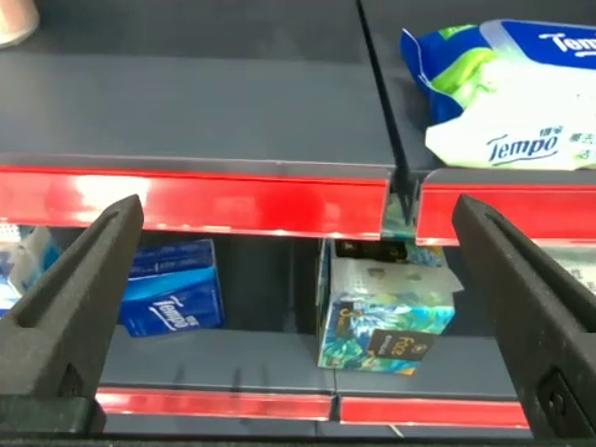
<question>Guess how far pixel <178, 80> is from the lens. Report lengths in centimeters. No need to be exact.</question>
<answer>The depth is 32cm.</answer>
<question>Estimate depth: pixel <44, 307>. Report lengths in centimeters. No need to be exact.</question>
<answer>Roughly 8cm from the viewpoint.</answer>
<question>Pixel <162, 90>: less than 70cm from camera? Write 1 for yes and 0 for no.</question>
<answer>1</answer>
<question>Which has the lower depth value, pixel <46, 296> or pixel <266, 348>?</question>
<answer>That's pixel <46, 296>.</answer>
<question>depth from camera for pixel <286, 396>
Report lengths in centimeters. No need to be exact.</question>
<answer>Looks like 58cm.</answer>
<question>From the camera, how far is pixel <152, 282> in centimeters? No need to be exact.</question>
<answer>It's roughly 52cm from the lens.</answer>
